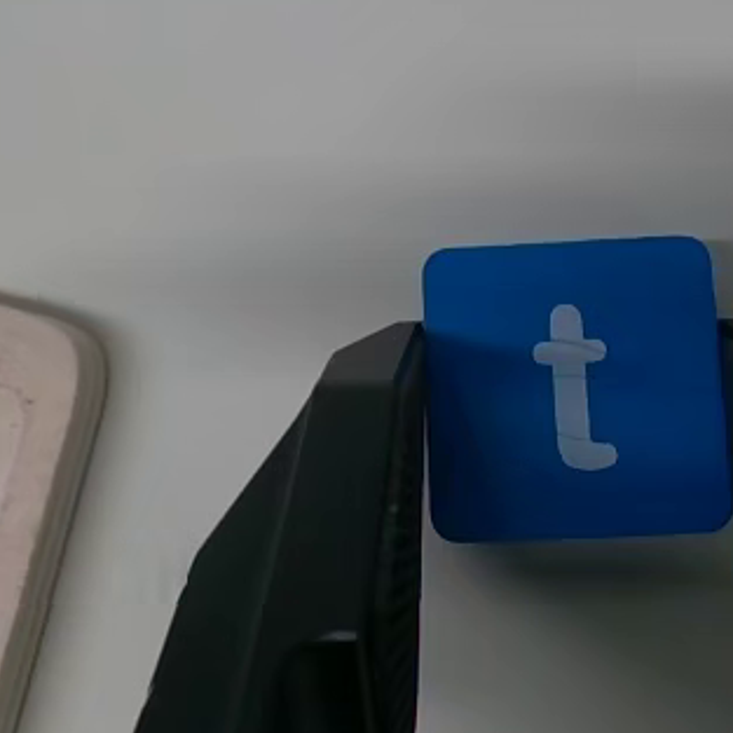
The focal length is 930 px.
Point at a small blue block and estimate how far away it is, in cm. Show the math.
Position in the image: (572, 354)
Endpoints: (566, 244), (583, 536)
Size in the image = √((583 − 566)² + (536 − 244)²) = 292 px
Real size ≈ 3.0 cm
Depth = focal length × real size / size in the image = 930 × 3.0 / 292 = 9.6 cm
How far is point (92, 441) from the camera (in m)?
0.113
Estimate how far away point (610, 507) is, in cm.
9.1
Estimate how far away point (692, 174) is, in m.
0.118
